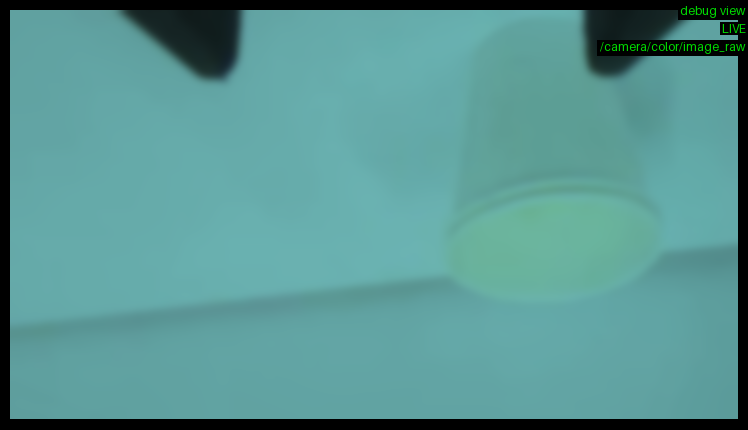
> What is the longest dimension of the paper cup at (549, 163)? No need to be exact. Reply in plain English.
At full length, the paper cup at (549, 163) measures close to 11cm.
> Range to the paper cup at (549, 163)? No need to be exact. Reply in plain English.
The distance from the camera to the paper cup at (549, 163) is 24cm.
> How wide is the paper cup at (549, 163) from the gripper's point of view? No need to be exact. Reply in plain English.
The physical width of the paper cup at (549, 163) comes out to 6cm.
